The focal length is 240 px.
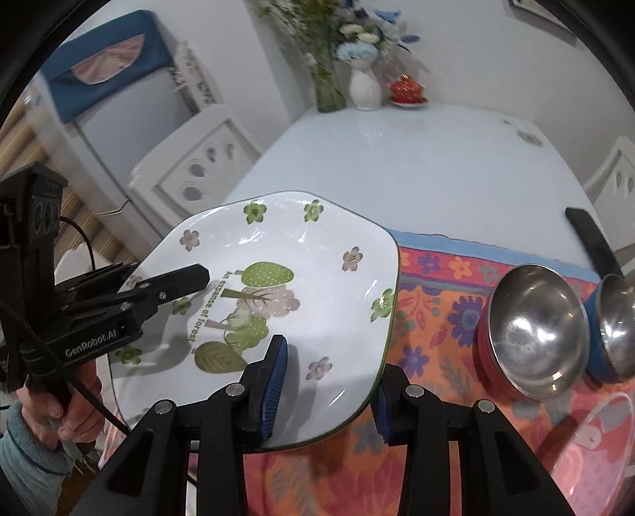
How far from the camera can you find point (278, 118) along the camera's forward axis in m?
0.614

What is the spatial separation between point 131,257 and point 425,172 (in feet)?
4.987

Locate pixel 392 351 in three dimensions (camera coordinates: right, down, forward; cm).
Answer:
(7.0, 6.7, 22.1)

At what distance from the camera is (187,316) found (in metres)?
0.156

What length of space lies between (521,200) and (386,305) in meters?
0.375

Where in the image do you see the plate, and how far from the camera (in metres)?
(302,245), 0.171 metres

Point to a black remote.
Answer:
(587, 238)

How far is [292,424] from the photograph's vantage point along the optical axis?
0.301ft

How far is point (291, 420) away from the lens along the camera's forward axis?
9.3cm

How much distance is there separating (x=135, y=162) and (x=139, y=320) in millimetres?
948

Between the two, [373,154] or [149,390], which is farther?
[373,154]

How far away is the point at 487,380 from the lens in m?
0.178

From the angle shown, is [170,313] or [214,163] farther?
[214,163]

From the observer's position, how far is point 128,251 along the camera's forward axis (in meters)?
1.131

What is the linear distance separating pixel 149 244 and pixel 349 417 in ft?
3.496

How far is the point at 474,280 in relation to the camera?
0.773ft

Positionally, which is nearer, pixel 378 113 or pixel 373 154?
pixel 373 154

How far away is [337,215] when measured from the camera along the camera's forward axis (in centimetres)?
16.0

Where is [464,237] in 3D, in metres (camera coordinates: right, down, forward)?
(0.186, -0.056, 0.271)
